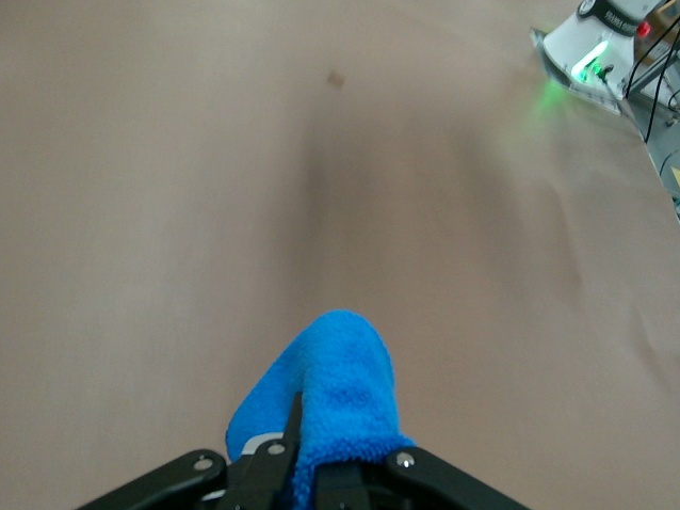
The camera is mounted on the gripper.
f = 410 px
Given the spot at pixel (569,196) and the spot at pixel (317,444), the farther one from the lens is the spot at pixel (569,196).
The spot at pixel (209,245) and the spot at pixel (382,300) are 19.4 centimetres apart.
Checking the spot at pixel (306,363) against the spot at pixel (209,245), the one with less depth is the spot at pixel (306,363).
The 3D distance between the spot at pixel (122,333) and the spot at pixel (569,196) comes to 70.3 centimetres.
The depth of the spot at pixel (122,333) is 35.0 centimetres.
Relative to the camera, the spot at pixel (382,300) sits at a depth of 46.3 centimetres.
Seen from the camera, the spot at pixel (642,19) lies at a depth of 82.0 centimetres.
